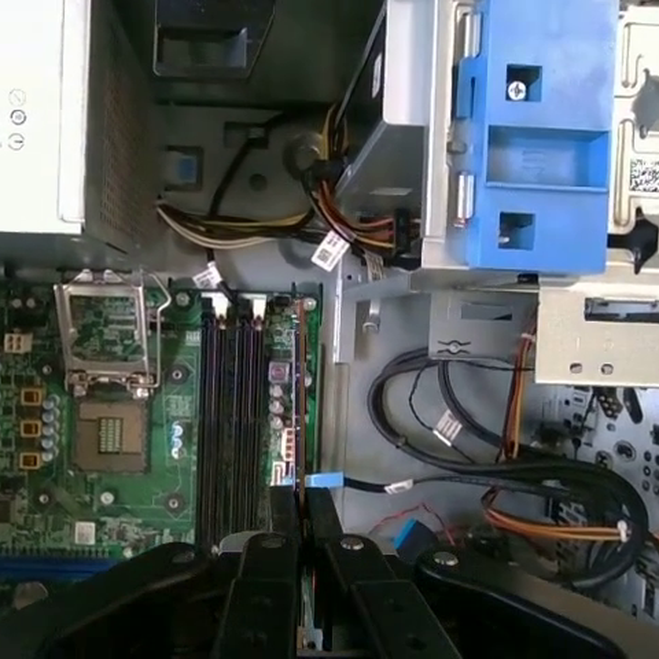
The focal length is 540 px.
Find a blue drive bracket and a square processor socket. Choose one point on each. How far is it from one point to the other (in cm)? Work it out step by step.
Blue drive bracket: pixel (534, 88), depth ≈ 16.0 cm
Square processor socket: pixel (111, 445), depth ≈ 31.1 cm
Difference across the image ≈ 21.7 cm
Depth difference = 31.1 - 16.0 = 15.1 cm
Total distance = √(difference across the image² + depth difference²) = √(21.7² + 15.1²) = 26.4 cm
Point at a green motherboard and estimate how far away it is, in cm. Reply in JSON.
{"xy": [50, 467], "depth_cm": 31.1}
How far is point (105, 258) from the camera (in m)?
0.240
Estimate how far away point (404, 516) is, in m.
0.328
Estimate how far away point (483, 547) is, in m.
0.298
